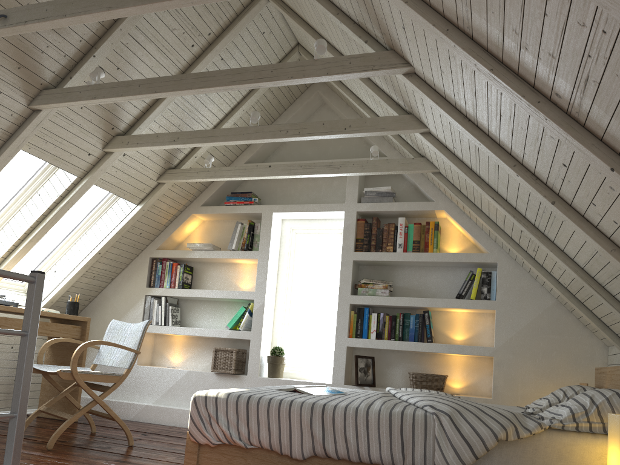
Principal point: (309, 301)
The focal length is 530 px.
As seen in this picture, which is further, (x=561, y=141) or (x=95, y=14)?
(x=95, y=14)

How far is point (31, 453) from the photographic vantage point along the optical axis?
2852mm

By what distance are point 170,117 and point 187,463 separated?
8.02 feet

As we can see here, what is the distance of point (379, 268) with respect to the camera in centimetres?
418

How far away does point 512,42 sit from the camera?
1.44m

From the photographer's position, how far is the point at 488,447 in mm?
1769

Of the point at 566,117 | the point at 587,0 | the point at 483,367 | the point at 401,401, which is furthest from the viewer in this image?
the point at 483,367

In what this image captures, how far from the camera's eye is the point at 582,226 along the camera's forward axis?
2.00 m

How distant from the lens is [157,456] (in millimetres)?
3034

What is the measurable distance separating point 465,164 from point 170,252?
8.90ft

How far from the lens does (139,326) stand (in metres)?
3.47

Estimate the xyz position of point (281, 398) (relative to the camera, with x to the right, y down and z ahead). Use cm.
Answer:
(-11, 39, 215)

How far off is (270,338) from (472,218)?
71.9 inches

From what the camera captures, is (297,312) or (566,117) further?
(297,312)

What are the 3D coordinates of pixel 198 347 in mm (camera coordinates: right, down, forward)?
(-965, 398, 4598)

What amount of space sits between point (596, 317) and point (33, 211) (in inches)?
143

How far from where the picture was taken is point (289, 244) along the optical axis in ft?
14.9

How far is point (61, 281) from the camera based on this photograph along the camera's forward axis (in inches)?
169

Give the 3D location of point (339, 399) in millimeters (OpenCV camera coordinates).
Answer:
(123, 411, 2229)

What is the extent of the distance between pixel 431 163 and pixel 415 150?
0.17 metres

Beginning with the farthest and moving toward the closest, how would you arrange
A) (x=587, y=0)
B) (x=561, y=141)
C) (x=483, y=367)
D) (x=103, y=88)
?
(x=483, y=367) → (x=103, y=88) → (x=561, y=141) → (x=587, y=0)

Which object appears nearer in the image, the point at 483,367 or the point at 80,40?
the point at 80,40

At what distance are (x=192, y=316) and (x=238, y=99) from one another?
1.84 metres
